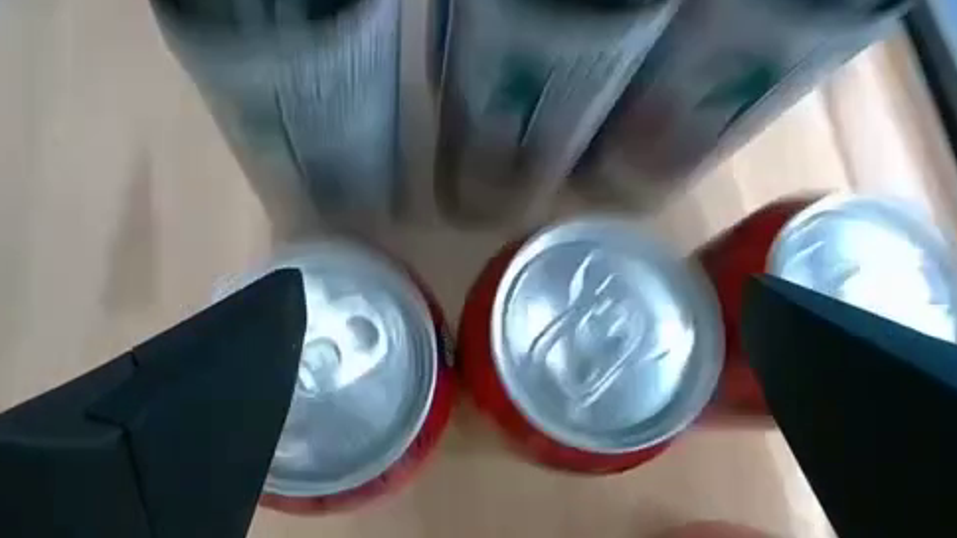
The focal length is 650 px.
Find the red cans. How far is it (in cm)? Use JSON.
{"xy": [602, 323], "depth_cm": 15.3}
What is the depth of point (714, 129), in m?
0.204
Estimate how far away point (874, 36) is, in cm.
16.1
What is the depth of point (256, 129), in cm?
16.2
